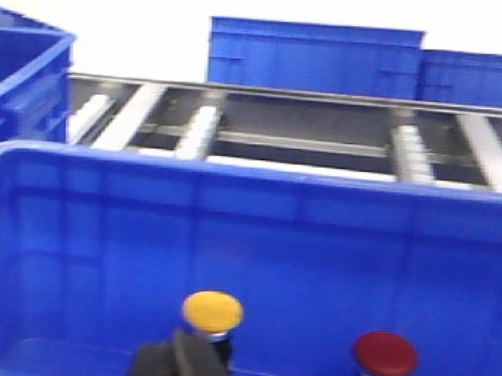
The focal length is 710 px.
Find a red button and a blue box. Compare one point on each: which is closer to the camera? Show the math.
Red button: pixel (384, 353), depth ≈ 41.5 cm
Blue box: pixel (254, 53), depth ≈ 123.9 cm
Comparison: 41.5 < 123.9
Closer to the camera: red button
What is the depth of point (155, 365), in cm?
10.3
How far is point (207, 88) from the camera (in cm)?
105.5
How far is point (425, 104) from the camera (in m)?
1.01
